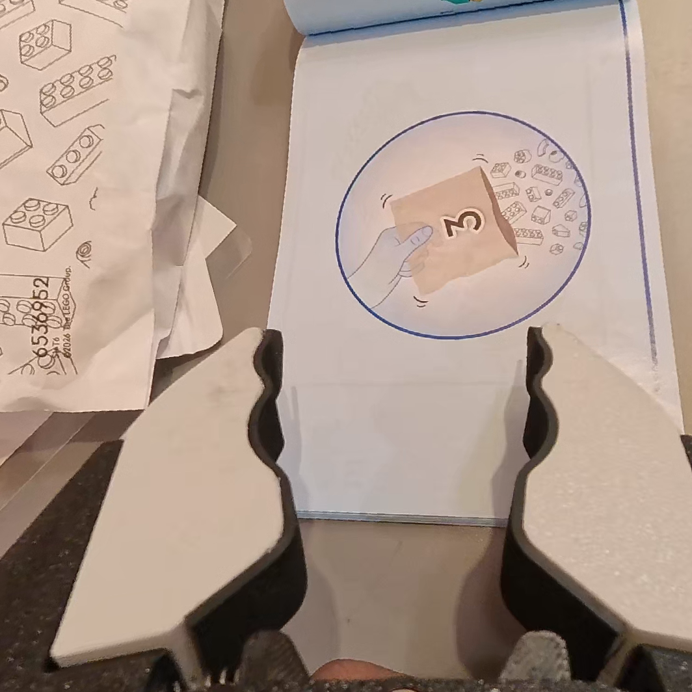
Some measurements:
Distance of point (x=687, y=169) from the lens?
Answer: 16 centimetres
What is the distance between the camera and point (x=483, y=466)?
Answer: 14 centimetres
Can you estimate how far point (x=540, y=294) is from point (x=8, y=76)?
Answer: 19 centimetres
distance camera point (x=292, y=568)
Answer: 7 centimetres
